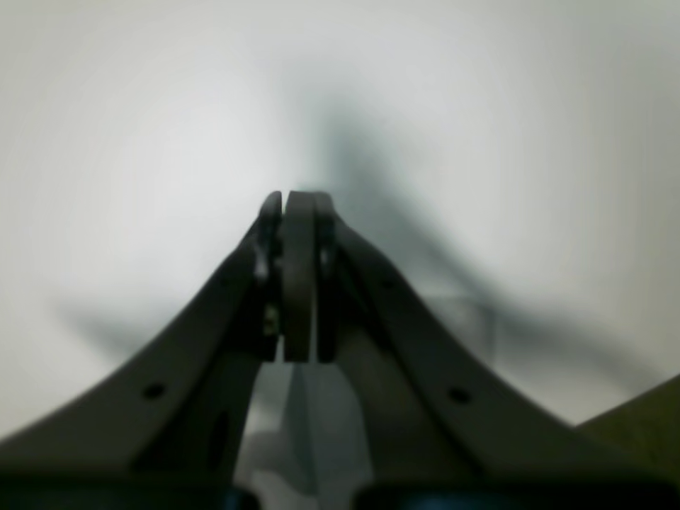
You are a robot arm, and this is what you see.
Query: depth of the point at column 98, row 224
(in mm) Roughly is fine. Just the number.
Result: 142
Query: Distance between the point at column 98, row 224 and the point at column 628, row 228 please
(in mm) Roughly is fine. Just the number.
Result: 205
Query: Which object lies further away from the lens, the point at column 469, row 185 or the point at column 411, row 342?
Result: point at column 469, row 185
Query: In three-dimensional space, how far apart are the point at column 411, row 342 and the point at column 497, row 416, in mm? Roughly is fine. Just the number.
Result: 17
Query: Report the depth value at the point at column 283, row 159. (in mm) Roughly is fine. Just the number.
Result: 148
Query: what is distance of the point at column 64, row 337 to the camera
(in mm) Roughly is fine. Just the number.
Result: 143
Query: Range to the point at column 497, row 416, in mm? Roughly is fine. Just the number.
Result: 55
